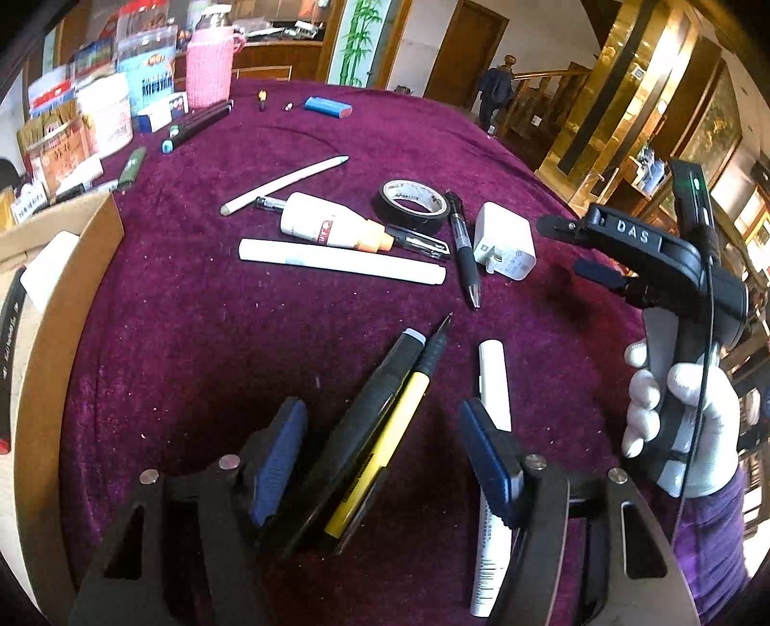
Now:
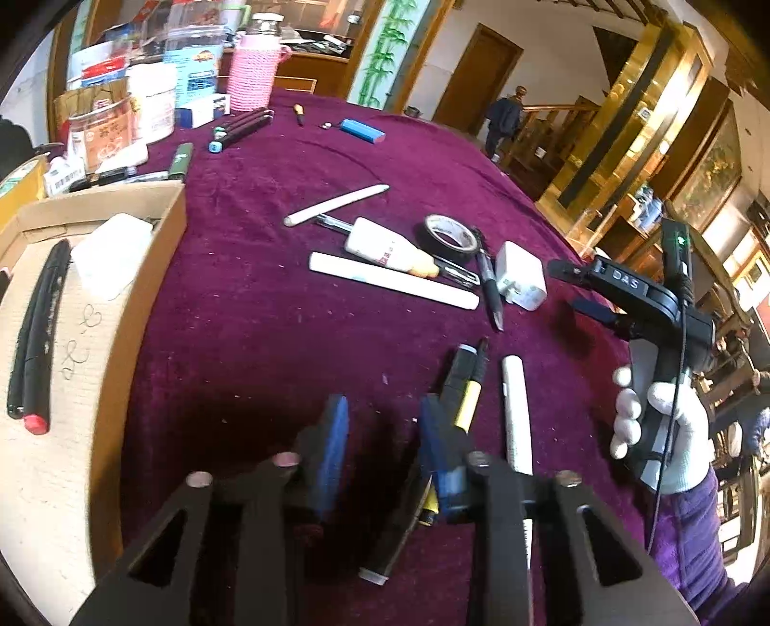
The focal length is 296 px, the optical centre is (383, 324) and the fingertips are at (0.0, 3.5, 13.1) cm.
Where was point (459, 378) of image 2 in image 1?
[389, 371]
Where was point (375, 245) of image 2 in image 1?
[311, 221]
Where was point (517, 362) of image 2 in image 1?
[497, 348]
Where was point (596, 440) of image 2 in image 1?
[605, 437]
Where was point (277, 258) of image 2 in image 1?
[208, 252]
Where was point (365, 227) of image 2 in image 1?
[300, 201]
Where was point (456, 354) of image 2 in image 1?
[396, 341]
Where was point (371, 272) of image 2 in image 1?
[310, 253]
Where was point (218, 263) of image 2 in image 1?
[150, 266]
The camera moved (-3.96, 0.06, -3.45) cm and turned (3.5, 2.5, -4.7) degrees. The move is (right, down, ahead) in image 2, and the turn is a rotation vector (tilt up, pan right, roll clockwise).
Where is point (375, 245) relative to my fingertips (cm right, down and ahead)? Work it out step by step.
Match in image 1: (311, 221)
Lens distortion: small
With the camera's turn undone = (311, 221) rotated by (-3.5, -2.5, 4.7) degrees = (307, 234)
Parallax in x = 307 - 375 = -68 px
Pixels from centre = 307 - 383 = -76 px
Depth = (focal length * move right - pixels from centre * move ahead) / parallax = (296 * (-3.96) - (-76) * (-3.45)) / (-68) = (-1172.16 - 262.2) / (-68) = -1434.36 / (-68) = 21.1 cm
Right of the camera = (x - centre x) * depth / focal length = (375 - 383) * 21.1 / 296 = -0.6 cm
Down from the camera = (y - centre y) * depth / focal length = (245 - 324) * 21.1 / 296 = -5.6 cm
From the fingertips = (right, down, depth) - fingertips = (-0.6, -5.6, 21.1) - (0.0, 3.5, 13.1) = (-0.6, -9.1, 8.0) cm
If I closed now, would that point be between the fingertips? no
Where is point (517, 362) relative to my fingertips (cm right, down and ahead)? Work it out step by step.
Match in image 1: (497, 348)
Lens distortion: too large to triangulate
Depth by eye ≈ 19.2 cm
Right of the camera ≈ 9.4 cm
Down from the camera ≈ 2.7 cm
From the fingertips = (right, down, depth) - fingertips = (9.4, 2.7, 19.2) - (0.0, 3.5, 13.1) = (9.4, -0.8, 6.1) cm
If I closed now, would that point be between the fingertips? no
